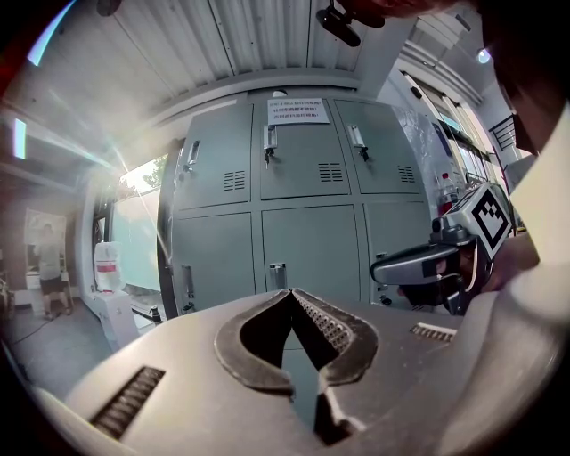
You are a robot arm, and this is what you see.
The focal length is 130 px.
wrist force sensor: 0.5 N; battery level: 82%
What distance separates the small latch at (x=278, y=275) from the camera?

345 millimeters

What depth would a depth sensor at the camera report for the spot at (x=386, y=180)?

366 millimeters

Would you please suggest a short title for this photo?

Gripper facing grey metal lockers

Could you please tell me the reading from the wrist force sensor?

0.5 N

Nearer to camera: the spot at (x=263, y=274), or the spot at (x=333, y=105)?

the spot at (x=263, y=274)

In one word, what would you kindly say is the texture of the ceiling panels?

Corrugated

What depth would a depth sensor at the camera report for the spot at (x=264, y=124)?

404 millimeters

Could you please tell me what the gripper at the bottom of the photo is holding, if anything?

Nothing, it appears empty.

